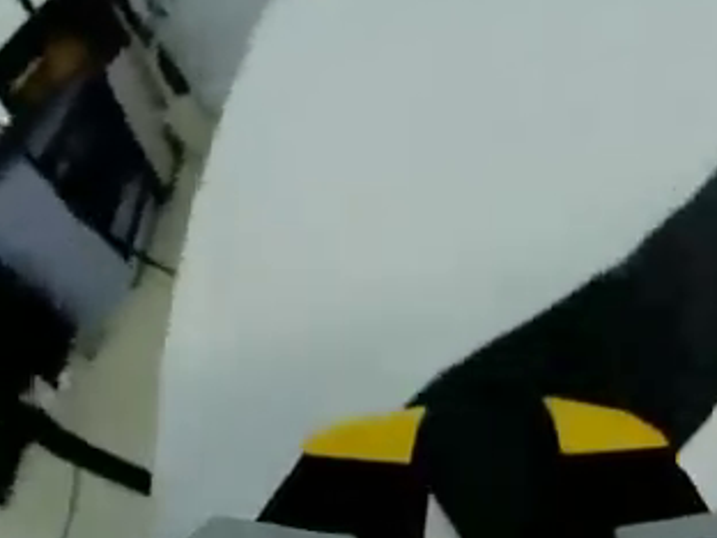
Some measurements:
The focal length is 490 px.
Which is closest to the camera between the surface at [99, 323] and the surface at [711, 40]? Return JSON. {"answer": "surface at [711, 40]"}
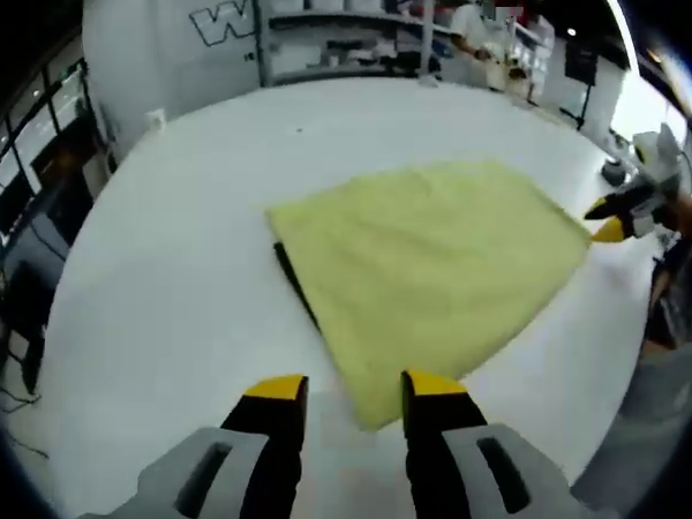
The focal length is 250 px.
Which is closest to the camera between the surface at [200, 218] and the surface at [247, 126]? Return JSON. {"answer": "surface at [200, 218]"}
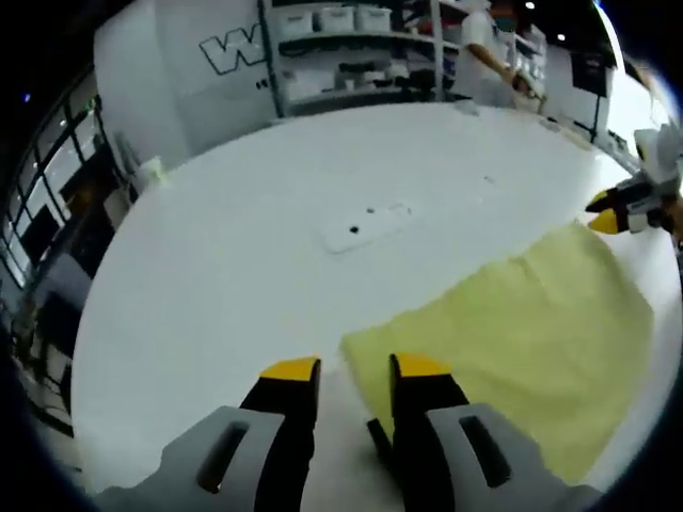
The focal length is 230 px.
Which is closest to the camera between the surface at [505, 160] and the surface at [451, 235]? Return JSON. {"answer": "surface at [451, 235]"}
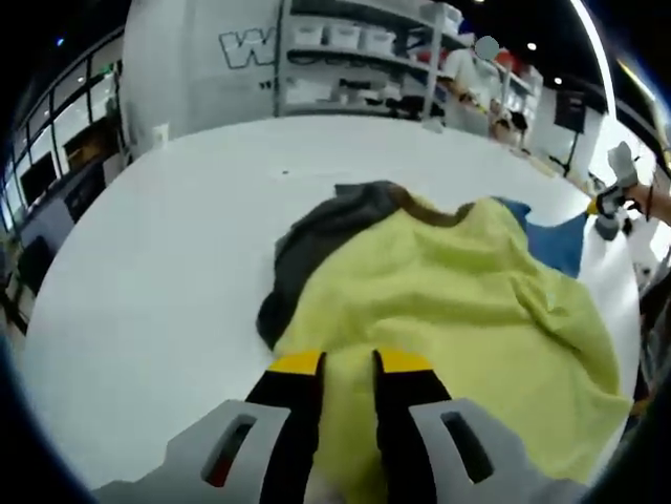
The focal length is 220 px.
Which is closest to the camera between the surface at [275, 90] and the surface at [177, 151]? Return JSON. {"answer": "surface at [177, 151]"}
